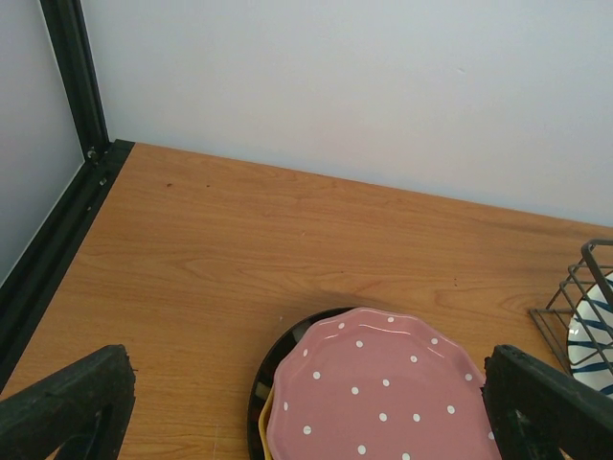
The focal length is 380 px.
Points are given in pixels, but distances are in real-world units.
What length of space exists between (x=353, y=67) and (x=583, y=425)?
0.472 m

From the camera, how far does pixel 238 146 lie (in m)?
0.557

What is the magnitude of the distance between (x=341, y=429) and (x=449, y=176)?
43.2cm

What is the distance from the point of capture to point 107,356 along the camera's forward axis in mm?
85

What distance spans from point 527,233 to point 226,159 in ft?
1.590

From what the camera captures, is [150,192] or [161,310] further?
[150,192]

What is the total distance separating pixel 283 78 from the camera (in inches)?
18.90

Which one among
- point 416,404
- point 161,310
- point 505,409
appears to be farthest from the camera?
point 161,310

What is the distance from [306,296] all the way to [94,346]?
216mm

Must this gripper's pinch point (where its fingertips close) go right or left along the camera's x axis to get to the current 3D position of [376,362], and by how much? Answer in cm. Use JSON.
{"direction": "right", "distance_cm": 6.5}

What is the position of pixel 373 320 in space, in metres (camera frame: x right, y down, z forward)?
(0.066, 0.085, 0.355)

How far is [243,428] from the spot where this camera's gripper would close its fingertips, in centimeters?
27.0

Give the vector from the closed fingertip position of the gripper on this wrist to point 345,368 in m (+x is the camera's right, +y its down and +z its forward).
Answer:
(0.035, 0.086, 0.233)

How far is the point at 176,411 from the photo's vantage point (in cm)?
32.0

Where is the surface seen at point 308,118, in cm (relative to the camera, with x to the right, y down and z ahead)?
(0.8, -15.7, 52.2)

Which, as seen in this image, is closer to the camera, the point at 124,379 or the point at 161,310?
the point at 124,379

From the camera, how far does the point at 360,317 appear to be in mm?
353

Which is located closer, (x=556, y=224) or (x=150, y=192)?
(x=150, y=192)

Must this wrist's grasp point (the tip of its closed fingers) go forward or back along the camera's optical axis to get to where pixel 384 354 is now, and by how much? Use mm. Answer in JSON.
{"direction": "forward", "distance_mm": 247}

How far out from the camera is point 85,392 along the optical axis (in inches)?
2.97

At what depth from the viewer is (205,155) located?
1.802 ft

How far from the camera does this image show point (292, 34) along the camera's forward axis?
0.441 m

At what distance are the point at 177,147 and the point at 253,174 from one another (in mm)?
125

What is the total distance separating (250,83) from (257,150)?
0.342ft

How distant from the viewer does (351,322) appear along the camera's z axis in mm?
350

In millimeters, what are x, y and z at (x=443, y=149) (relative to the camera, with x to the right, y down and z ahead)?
(208, -121, 553)

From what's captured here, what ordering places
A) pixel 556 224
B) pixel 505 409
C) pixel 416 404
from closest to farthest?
1. pixel 505 409
2. pixel 416 404
3. pixel 556 224
